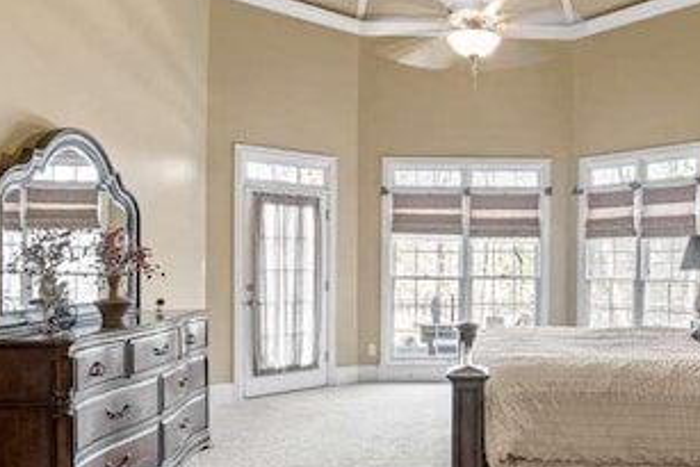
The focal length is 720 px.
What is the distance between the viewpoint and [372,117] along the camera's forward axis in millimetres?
7146

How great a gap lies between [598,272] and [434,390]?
192 cm

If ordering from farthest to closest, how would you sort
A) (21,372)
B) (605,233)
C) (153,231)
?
(605,233) → (153,231) → (21,372)

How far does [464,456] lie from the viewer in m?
2.87

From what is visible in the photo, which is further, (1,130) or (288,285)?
(288,285)

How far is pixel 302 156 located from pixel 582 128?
2.68 metres

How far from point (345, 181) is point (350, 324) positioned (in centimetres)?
140

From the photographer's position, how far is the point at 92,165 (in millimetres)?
4347

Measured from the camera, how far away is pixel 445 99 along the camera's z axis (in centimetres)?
706

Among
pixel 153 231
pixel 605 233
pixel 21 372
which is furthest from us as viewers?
pixel 605 233

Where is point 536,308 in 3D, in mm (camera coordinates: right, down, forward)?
(1862, 747, 6892)

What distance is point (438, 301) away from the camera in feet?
23.5

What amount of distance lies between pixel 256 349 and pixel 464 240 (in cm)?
225

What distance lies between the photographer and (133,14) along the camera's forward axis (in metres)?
5.16

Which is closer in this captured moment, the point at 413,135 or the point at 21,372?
the point at 21,372

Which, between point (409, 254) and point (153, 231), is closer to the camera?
point (153, 231)

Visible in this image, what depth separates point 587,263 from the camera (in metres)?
6.66

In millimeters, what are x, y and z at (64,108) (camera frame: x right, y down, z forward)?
(-1550, -689, 4375)

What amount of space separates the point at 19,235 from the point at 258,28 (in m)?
3.50

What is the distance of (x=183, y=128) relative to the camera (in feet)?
19.4

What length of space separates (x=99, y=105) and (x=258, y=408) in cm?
267

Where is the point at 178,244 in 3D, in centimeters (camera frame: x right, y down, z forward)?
(-126, 10, 578)

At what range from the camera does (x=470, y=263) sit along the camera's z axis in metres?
7.12
